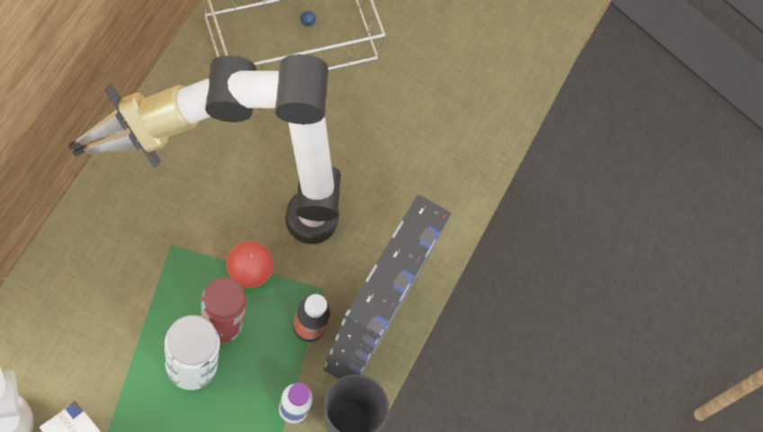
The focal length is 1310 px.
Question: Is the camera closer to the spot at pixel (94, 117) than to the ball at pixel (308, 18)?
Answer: No.

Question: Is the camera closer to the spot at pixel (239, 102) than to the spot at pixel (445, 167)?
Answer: Yes.

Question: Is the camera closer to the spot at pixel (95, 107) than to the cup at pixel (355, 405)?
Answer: No.

